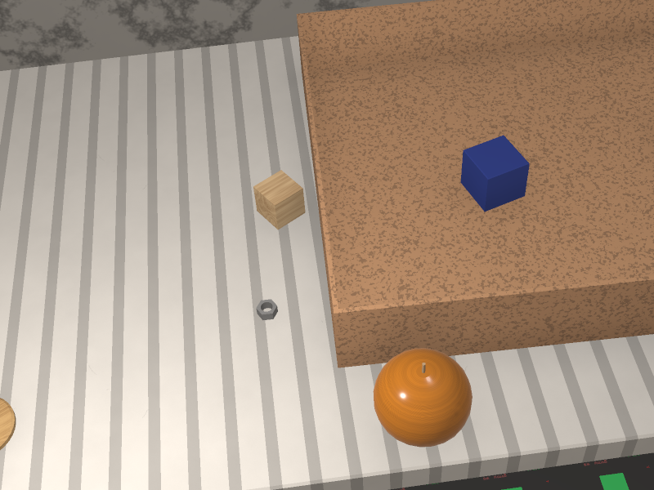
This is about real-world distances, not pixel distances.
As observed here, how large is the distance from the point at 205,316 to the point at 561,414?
0.313 meters

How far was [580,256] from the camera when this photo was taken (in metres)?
0.877

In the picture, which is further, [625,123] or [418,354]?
[625,123]

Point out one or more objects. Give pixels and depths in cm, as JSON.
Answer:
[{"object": "nut", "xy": [265, 305], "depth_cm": 85.7}]

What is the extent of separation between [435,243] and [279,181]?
157 millimetres

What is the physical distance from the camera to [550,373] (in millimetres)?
799

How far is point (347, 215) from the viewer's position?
0.925m

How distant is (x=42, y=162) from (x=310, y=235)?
0.300m

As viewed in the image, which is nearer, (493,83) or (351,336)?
(351,336)

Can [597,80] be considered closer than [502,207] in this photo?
No

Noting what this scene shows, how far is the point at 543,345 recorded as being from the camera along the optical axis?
32.19 inches

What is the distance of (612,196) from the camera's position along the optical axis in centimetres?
92.4

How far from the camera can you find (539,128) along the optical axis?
3.255 ft

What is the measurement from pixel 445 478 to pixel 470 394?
7.9cm

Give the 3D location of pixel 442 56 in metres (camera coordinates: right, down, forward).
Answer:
(0.128, -0.209, 1.078)

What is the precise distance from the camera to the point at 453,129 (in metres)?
0.998

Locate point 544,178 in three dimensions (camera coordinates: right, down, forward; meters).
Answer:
(0.211, -0.065, 0.945)

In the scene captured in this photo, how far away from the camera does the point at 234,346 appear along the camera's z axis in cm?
83.4
